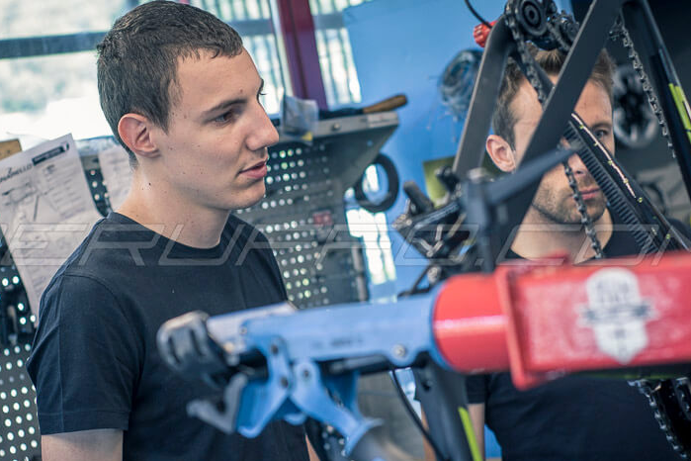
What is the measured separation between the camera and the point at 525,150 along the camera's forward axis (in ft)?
2.84

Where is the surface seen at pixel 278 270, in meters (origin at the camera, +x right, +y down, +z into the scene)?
(-0.12, 0.07, 1.51)

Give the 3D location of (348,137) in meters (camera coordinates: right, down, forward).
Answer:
(0.01, -0.28, 2.46)

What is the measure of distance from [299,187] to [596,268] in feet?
6.20

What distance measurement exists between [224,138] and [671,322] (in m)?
0.80

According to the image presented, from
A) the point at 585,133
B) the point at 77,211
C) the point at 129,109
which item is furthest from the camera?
the point at 77,211

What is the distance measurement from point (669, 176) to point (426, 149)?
3.00 ft

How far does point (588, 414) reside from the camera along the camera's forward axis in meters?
1.31

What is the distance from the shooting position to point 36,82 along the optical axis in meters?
2.32

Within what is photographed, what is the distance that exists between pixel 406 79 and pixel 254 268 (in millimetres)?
1301

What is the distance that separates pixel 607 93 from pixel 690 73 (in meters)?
1.71

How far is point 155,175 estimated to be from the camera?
1.28m

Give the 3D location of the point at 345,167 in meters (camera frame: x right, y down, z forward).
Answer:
(0.00, -0.19, 2.49)

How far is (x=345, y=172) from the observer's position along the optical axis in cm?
249

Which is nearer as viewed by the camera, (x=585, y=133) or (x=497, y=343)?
(x=497, y=343)

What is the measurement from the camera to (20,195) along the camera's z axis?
1866mm

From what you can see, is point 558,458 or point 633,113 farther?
point 633,113

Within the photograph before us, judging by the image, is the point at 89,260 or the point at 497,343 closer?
the point at 497,343

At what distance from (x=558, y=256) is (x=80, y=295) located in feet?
2.34

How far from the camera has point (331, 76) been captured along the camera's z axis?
292cm

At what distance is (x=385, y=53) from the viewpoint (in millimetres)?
2603

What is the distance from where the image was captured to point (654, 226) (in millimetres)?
1043

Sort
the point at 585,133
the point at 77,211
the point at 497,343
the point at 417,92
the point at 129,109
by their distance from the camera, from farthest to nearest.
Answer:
1. the point at 417,92
2. the point at 77,211
3. the point at 129,109
4. the point at 585,133
5. the point at 497,343
